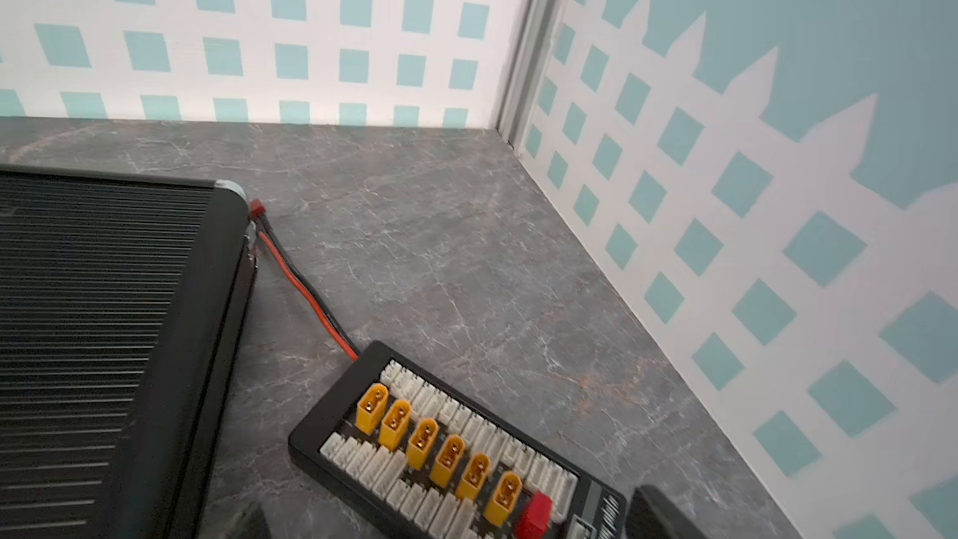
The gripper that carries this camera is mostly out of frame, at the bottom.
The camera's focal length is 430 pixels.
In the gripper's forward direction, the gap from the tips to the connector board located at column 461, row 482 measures 2.7 inches.
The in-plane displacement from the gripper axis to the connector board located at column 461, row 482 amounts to 0.3 inches to the right and 2.5 inches down.
